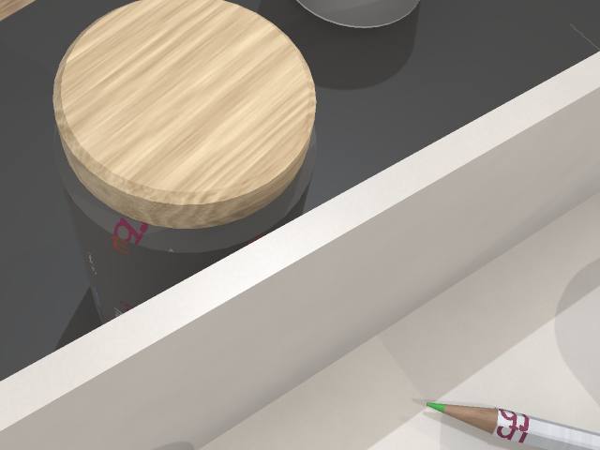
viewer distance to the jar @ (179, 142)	6.8 inches.
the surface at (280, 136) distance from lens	7.0 inches.
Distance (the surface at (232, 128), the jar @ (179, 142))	0.5 inches.
